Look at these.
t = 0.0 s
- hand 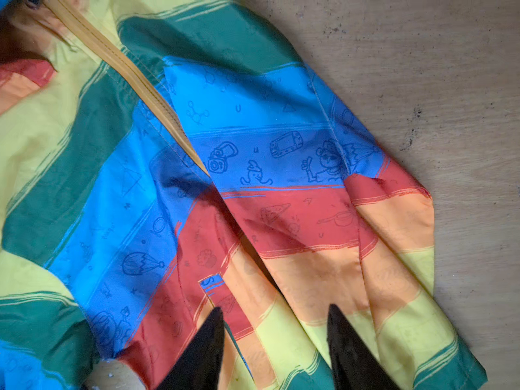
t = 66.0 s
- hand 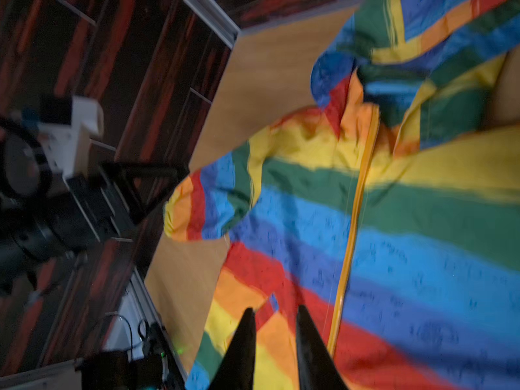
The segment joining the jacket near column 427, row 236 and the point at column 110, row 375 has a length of twenty-one inches.
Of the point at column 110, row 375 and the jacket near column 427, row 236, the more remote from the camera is the point at column 110, row 375.
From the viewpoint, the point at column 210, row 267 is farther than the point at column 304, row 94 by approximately three inches.
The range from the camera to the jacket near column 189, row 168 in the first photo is nine inches.
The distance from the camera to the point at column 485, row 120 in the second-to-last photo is eight inches.
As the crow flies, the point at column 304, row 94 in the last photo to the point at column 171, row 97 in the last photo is sixteen inches.
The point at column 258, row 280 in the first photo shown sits eight inches from the camera.
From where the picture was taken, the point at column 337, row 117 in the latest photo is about eleven inches away.
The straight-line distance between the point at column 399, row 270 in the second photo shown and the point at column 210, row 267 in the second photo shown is fourteen inches.
